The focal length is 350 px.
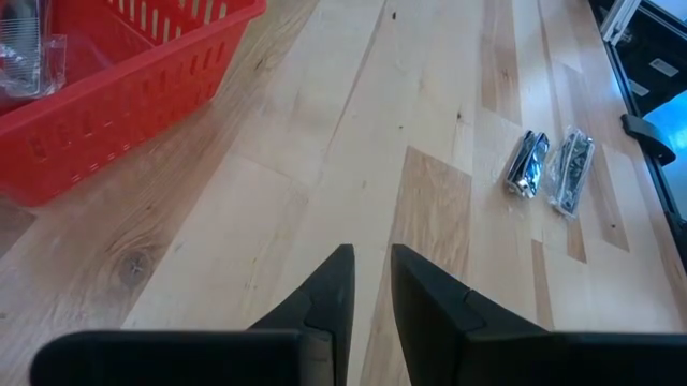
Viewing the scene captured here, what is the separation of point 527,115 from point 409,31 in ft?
0.38

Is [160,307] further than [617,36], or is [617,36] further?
[617,36]

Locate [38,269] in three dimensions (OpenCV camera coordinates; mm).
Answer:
(-103, 24, 115)

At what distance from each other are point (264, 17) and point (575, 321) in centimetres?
25.7

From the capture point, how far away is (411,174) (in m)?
0.20

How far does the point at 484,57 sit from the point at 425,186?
0.17m

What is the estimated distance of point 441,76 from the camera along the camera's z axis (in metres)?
0.26

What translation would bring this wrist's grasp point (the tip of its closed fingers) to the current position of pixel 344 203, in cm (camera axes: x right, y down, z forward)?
(-1.1, -1.6, 6.3)

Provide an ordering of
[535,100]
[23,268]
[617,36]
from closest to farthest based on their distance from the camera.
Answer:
[23,268] < [535,100] < [617,36]

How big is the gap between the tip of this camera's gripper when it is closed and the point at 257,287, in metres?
0.06

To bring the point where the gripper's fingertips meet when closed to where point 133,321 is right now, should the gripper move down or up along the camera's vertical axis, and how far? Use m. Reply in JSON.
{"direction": "down", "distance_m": 0.024}

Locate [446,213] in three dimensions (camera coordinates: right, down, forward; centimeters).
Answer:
(5.6, 1.0, 19.3)

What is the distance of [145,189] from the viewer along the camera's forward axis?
0.460ft

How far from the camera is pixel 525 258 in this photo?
0.652ft

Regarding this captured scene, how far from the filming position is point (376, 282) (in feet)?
0.52

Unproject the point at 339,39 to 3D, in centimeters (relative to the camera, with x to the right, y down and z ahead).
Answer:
(-0.4, -10.7, 23.7)

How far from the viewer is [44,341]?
10.7 centimetres

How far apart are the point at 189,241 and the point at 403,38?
0.22 meters

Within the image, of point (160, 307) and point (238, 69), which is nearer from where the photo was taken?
point (160, 307)

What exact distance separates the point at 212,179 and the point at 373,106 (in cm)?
10.9

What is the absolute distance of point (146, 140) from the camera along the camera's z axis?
15.0 cm

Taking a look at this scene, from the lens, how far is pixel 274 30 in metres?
0.22

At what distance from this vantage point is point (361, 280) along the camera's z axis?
155 millimetres

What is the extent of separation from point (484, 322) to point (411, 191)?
0.13 m

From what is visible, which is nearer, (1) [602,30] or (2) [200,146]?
(2) [200,146]

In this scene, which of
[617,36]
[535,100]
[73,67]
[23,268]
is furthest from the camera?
[617,36]

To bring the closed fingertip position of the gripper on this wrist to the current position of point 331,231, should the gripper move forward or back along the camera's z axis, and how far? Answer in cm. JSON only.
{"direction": "forward", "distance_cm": 5.3}
